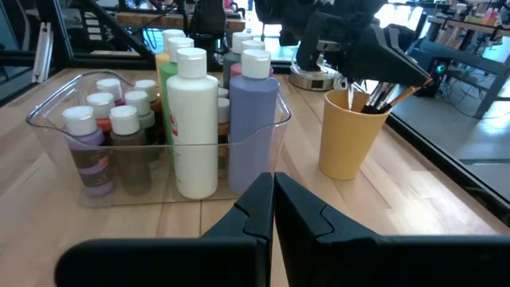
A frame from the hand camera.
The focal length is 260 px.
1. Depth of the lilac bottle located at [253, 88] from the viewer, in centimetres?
Its depth is about 24.2 cm.
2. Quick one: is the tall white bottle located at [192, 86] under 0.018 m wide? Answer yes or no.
No.
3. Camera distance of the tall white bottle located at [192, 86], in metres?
Maybe 0.229 m.
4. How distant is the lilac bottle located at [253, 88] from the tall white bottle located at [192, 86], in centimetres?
My estimate is 5.6 cm.
